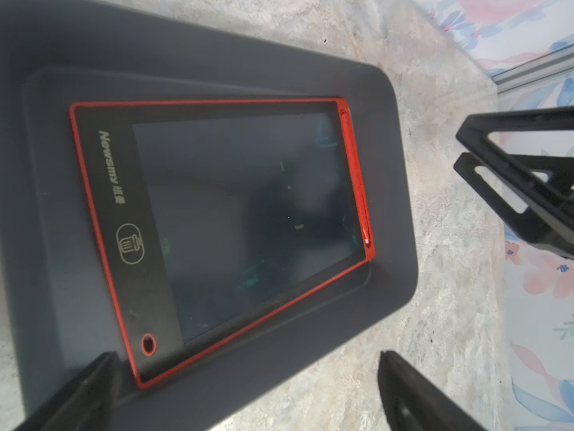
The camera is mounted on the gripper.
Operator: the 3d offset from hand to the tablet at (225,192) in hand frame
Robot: left: 1.7 centimeters, then up: 1.5 centimeters, then forward: 10.6 centimeters
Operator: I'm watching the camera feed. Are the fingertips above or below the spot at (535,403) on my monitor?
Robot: above
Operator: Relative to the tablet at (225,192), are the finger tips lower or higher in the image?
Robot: lower
